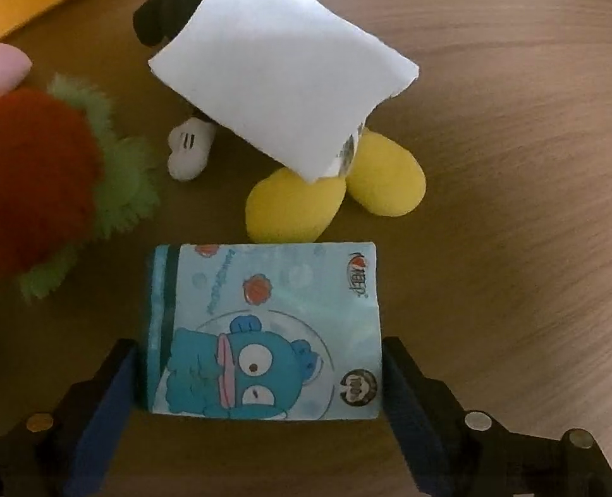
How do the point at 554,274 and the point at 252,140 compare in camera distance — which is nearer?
the point at 252,140

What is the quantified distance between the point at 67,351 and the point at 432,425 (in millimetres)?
127

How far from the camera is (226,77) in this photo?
0.384 feet

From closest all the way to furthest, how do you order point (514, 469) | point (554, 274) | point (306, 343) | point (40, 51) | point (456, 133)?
point (514, 469)
point (306, 343)
point (554, 274)
point (456, 133)
point (40, 51)

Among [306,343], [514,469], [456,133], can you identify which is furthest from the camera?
[456,133]

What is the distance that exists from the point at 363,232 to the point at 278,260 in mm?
44

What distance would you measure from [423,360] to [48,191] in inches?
5.42

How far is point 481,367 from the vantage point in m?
0.12

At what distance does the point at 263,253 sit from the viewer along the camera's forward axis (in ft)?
0.36

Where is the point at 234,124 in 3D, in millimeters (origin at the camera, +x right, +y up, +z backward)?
(-22, 39, -117)

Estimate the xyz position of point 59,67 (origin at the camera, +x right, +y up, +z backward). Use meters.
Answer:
(-0.139, 0.105, -0.174)

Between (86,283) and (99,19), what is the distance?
0.17 meters

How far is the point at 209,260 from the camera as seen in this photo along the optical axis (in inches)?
4.30

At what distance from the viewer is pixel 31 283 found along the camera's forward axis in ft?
0.40

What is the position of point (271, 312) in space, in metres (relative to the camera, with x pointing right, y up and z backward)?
(-0.009, -0.017, -0.105)

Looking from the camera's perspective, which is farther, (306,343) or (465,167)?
(465,167)

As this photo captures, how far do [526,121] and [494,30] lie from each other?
0.227ft

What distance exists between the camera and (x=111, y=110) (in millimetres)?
160

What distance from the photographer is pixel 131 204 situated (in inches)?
5.46

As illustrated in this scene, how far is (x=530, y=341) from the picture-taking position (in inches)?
5.04

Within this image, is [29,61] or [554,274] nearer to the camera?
[554,274]

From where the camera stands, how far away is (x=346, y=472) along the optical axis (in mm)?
114

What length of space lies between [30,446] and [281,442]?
0.262 ft
